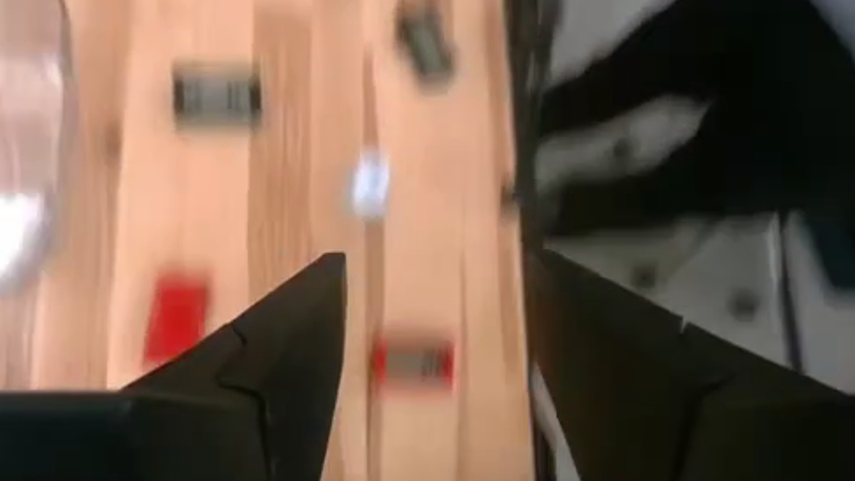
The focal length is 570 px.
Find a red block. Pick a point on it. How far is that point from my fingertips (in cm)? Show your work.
Where the fingertips would meet: at (444, 277), depth ≈ 11.0 cm
Red block: at (178, 316), depth ≈ 39.1 cm
Ahead = object depth − fingertip depth = 39.1 − 11.0 = 28.1 cm
Right of the fingertips ≈ -15.8 cm
Down from the fingertips ≈ 7.7 cm
Total distance = √(ahead² + right² + down²) = √(28.1² + (-15.8)² + 7.7²) = 33.1 cm
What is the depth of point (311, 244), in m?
0.439
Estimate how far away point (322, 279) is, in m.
0.090
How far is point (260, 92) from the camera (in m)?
0.439
